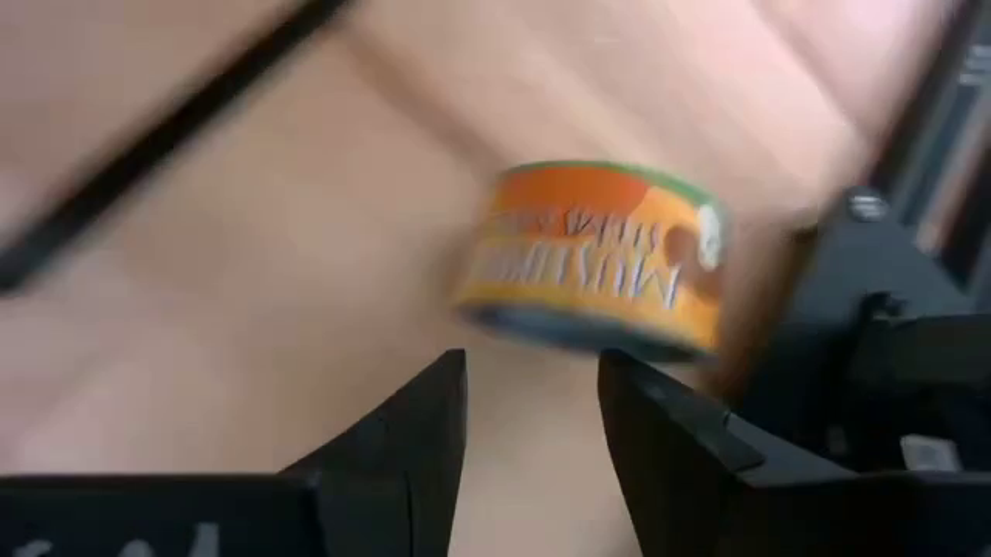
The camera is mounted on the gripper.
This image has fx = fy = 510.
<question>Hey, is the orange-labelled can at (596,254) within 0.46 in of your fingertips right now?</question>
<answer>Nope.</answer>
